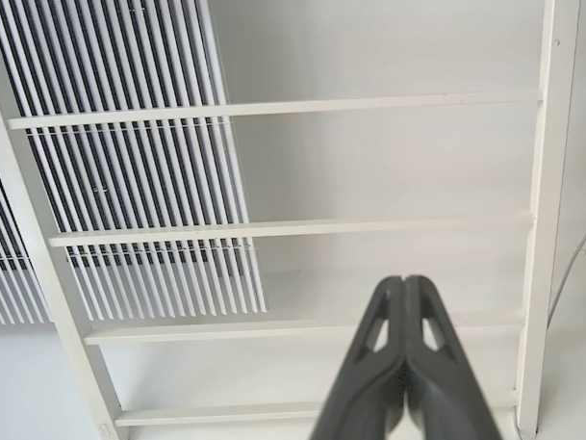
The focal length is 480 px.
**What depth does the camera see the spot at pixel (161,3) at, in inches?**
The spot at pixel (161,3) is at a depth of 30.8 inches.

**Estimate depth: the spot at pixel (510,181). Give it in inches.**
In camera coordinates, the spot at pixel (510,181) has a depth of 38.0 inches.

**Quick one: depth of the spot at pixel (574,315), in inches?**
From the look of it, the spot at pixel (574,315) is 37.0 inches from the camera.

**What's the camera depth reading for the spot at pixel (463,95), in inches?**
Along the camera's viewing axis, the spot at pixel (463,95) is 27.2 inches out.

**If I'm looking through this camera, how far away is the spot at pixel (322,155), in inches?**
The depth of the spot at pixel (322,155) is 40.4 inches.

